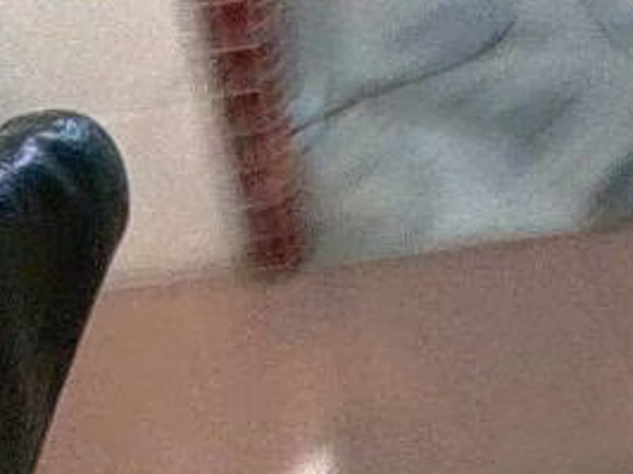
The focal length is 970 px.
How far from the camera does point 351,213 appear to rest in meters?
1.051

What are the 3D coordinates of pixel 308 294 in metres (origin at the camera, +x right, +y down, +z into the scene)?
(-0.009, 0.056, 1.004)

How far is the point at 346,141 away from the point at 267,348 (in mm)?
279

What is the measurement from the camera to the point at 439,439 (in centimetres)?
90.1

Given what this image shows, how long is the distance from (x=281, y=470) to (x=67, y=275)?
2.742ft

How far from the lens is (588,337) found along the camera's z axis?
941mm

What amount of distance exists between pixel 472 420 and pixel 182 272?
1.106ft

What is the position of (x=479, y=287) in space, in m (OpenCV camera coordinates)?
(0.164, 0.049, 0.986)

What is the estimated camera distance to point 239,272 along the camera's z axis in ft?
3.387

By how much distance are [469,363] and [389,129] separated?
31.5 centimetres

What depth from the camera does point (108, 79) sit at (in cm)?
85.1

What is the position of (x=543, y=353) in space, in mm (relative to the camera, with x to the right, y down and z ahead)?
(216, 109, 936)

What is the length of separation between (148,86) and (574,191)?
47.2 centimetres

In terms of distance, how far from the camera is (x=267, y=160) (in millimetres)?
924

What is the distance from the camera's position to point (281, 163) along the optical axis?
929 mm

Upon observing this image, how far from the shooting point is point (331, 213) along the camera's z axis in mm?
1054

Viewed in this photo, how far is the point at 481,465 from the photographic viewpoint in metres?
0.885
